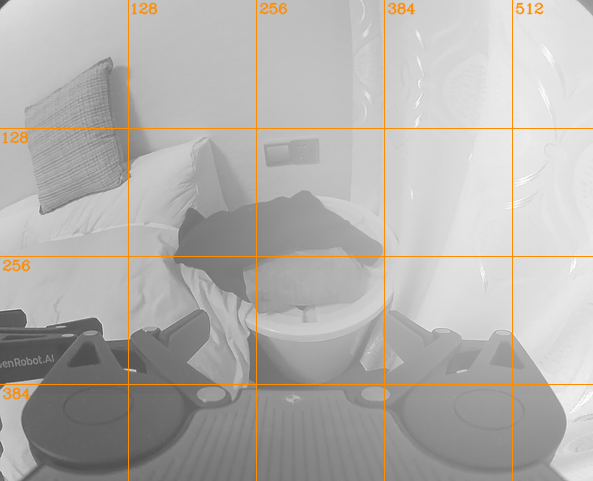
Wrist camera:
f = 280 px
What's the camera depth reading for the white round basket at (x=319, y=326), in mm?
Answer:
558 millimeters
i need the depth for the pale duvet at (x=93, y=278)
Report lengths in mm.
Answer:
549 millimeters
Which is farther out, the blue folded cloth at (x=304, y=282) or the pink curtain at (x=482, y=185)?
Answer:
the blue folded cloth
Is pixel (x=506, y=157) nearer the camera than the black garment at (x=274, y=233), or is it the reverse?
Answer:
pixel (x=506, y=157)
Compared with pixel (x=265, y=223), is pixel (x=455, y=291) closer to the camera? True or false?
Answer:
true
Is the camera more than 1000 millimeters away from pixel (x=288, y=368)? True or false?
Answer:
false
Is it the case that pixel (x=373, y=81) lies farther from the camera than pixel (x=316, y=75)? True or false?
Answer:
false
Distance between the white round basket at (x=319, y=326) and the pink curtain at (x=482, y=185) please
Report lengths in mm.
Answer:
411 millimeters
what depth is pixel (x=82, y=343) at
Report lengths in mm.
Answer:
68 millimeters
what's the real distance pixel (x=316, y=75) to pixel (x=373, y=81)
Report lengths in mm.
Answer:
224 millimeters
